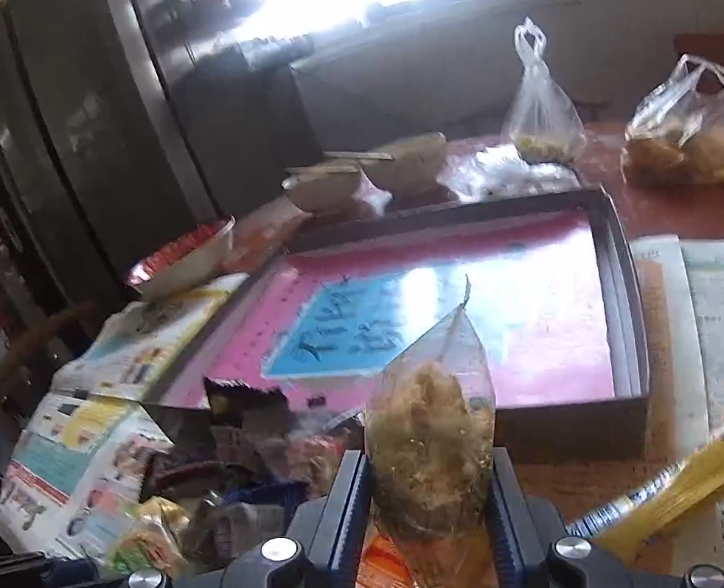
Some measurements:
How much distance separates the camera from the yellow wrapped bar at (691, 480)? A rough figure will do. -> 107 mm.
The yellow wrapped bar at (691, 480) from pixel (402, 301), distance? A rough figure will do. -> 233 mm.
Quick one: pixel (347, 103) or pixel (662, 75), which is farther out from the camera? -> Pixel (347, 103).
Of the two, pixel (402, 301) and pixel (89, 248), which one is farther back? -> Pixel (89, 248).
